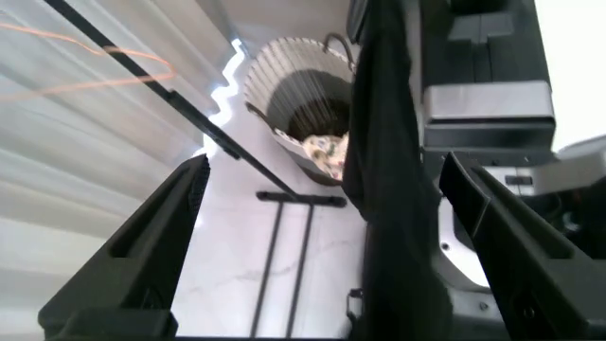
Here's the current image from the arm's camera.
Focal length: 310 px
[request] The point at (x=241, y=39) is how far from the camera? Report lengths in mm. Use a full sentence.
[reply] The point at (x=241, y=39) has a depth from the camera of 1737 mm.
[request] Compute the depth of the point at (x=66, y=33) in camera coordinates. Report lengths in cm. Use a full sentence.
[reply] Relative to the camera, the point at (x=66, y=33) sits at a depth of 110.5 cm.
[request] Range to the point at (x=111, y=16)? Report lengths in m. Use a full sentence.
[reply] The point at (x=111, y=16) appears at a camera distance of 1.256 m.
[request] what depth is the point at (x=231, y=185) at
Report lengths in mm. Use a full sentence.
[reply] The depth of the point at (x=231, y=185) is 1469 mm.
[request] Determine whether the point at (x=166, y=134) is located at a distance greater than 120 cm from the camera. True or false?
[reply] true
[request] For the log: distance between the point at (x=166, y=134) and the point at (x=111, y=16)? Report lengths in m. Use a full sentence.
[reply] The straight-line distance between the point at (x=166, y=134) and the point at (x=111, y=16) is 0.548 m.
